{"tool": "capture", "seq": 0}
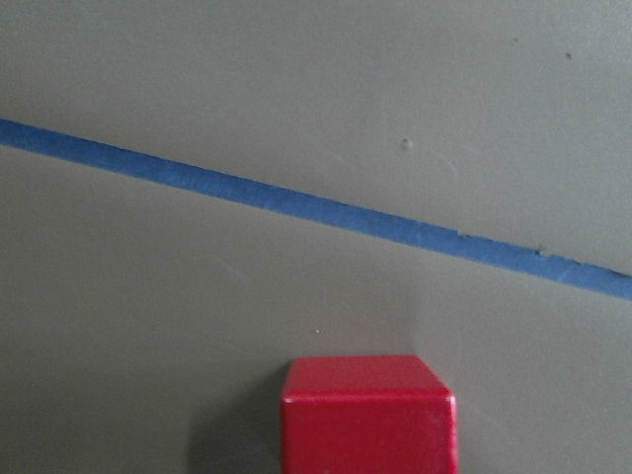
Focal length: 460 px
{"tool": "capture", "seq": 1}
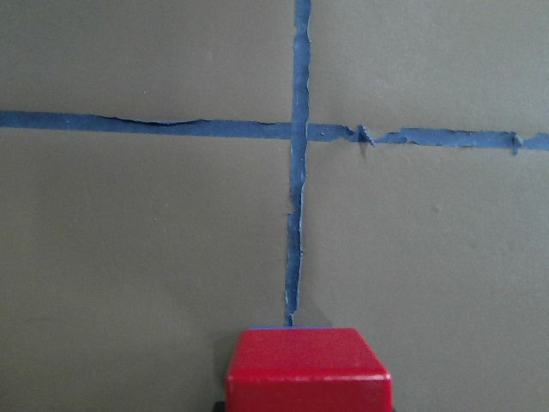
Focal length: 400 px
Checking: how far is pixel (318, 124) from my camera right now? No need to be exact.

~0.23 m

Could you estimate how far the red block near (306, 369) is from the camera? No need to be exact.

~0.15 m

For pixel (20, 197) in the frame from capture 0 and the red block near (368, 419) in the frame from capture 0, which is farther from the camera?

Pixel (20, 197) in the frame from capture 0

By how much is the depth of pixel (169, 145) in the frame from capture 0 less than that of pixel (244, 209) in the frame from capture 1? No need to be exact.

0.05 m

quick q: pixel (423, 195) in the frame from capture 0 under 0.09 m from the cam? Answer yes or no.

No

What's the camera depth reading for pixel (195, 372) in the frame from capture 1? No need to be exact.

~0.22 m

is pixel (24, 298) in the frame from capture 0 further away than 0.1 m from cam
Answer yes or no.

Yes

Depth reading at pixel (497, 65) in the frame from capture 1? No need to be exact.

~0.23 m

